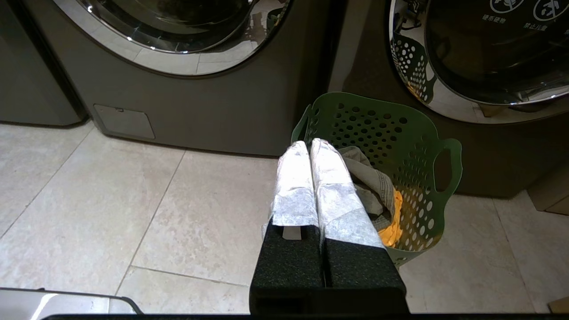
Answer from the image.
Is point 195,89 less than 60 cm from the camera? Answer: no
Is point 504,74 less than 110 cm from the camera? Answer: yes
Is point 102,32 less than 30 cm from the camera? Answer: no
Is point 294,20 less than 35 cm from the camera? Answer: no
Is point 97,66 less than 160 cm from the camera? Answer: yes
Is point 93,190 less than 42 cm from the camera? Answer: no
